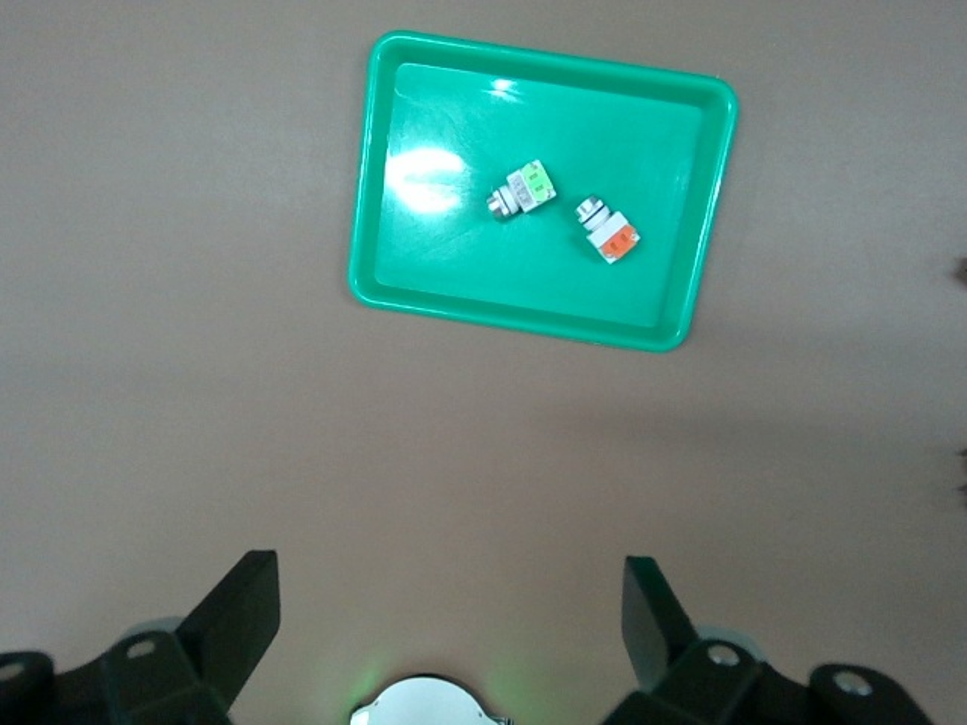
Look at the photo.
Operator: Before I do anything, I need to know how wide the green tray is.
A) 33.3 centimetres
B) 63.6 centimetres
C) 121.3 centimetres
D) 231.6 centimetres
Robot: A) 33.3 centimetres
